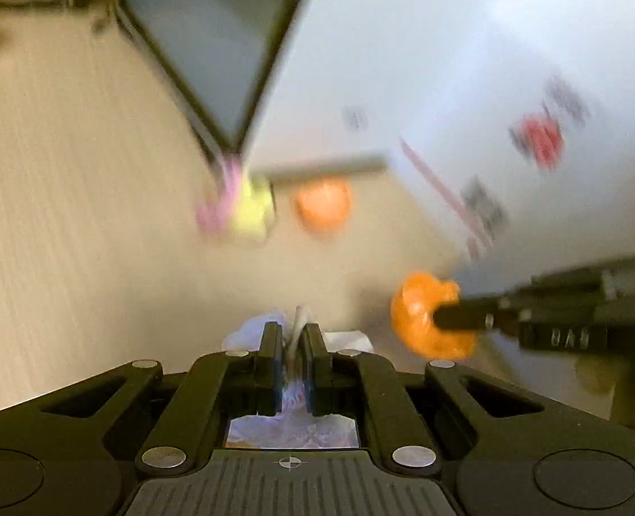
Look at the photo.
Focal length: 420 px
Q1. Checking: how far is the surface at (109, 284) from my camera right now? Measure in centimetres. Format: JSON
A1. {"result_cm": 24.2}

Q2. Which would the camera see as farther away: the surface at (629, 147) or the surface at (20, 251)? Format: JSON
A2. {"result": "surface at (629, 147)"}

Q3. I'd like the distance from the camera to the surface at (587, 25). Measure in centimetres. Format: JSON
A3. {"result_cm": 25.1}

